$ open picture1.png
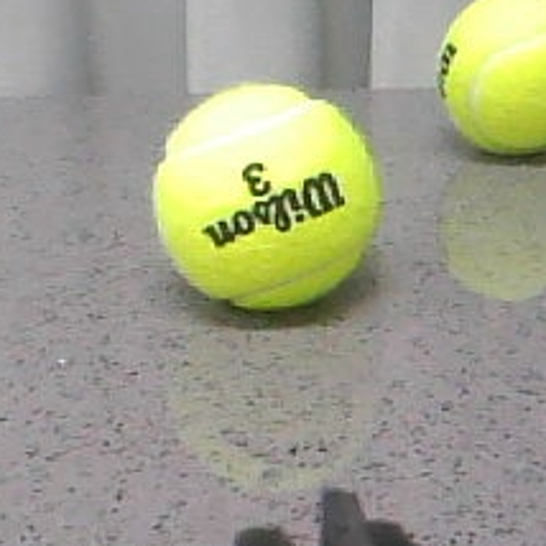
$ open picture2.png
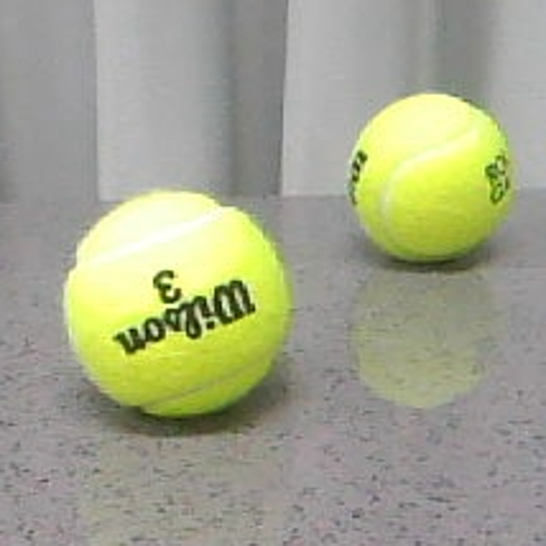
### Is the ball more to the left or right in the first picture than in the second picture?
right

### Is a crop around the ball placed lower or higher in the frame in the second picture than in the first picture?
lower

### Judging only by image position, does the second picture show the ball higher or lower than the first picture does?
lower

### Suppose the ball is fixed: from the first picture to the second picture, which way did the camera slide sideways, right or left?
right

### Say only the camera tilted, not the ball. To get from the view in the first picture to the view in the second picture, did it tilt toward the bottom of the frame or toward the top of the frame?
toward the top of the frame

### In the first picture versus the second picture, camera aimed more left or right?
left

